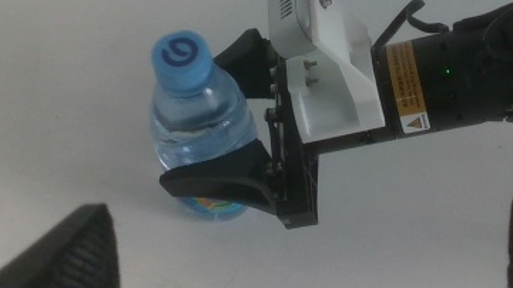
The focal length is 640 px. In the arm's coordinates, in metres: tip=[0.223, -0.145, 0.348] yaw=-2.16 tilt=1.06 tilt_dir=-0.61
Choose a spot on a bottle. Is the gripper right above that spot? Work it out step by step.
Bottle: at (195, 129)
Going straight down, the gripper lands: below the image
Error right in the image ~ -0.059 m
Error up in the image ~ 0.154 m
Image right, in the arm's axes = (cos(yaw), sin(yaw)) = (cos(-2.16), sin(-2.16)) = (-0.556, -0.831)
Image up, in the arm's axes = (-sin(yaw), cos(yaw)) = (0.831, -0.556)
Move = error right * image right + error up * image up = -0.059 * (-0.556, -0.831) + 0.154 * (0.831, -0.556) = (0.161, -0.037) m
Goal = tip + move = (0.223, -0.145) + (0.161, -0.037) = (0.384, -0.182) m
Distance to move = sqrt(0.161**2 + (-0.037)**2) = 0.165 m
Lined up (within 0.02 m)? 0.165 >= 0.02, so no
